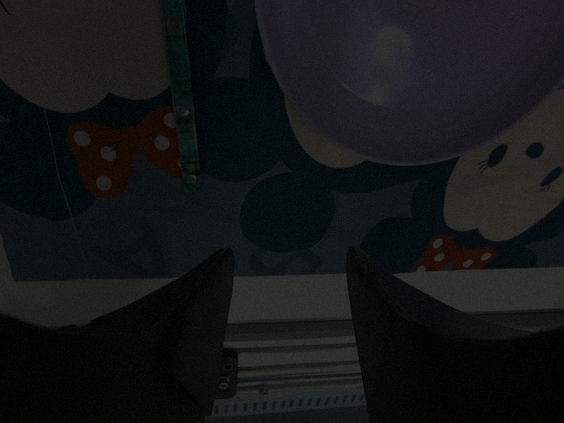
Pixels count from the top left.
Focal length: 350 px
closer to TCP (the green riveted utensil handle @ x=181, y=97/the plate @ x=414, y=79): green riveted utensil handle
